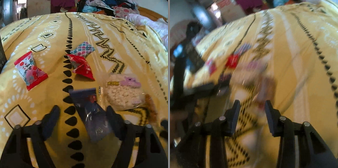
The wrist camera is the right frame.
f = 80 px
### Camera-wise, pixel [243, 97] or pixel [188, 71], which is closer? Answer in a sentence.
That's pixel [243, 97].

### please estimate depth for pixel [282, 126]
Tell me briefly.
Approximately 7.2 cm.

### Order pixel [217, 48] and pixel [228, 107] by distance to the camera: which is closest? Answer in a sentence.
It looks like pixel [228, 107] is nearer.

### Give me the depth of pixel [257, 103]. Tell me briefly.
16.5 cm.

